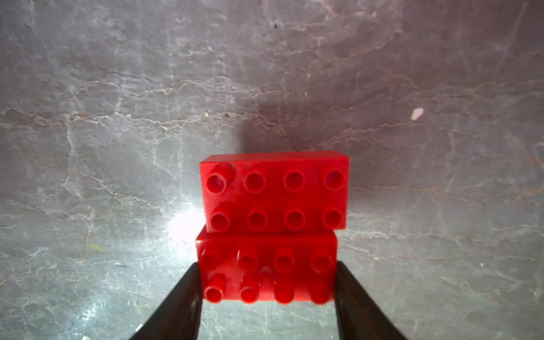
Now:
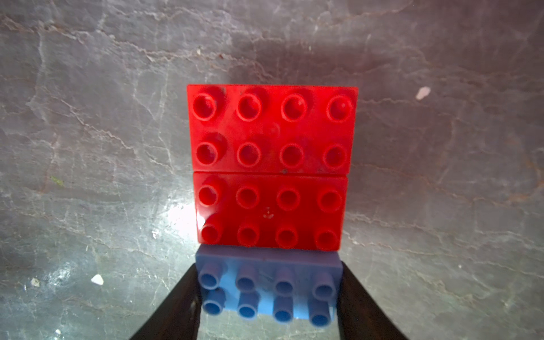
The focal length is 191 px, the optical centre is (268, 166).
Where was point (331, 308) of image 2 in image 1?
moved
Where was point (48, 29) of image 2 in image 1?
[73, 120]
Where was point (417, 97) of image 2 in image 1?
[412, 118]
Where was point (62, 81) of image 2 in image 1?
[90, 160]
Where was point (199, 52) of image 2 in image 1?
[206, 115]
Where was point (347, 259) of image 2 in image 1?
[371, 275]
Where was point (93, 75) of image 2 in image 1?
[116, 150]
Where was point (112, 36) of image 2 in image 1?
[129, 115]
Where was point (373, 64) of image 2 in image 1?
[366, 97]
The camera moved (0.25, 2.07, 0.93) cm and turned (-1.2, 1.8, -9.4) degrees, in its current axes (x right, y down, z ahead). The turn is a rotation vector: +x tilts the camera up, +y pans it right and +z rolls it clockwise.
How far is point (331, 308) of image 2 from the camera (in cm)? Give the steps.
Same point in image 1: it moved, so can't triangulate
Estimated depth ≈ 8.6 cm
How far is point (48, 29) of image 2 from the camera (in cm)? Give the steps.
Same point in image 1: (73, 120)
Lens distortion: small, but non-square pixels can throw off triangulation
Estimated depth ≈ 10.3 cm
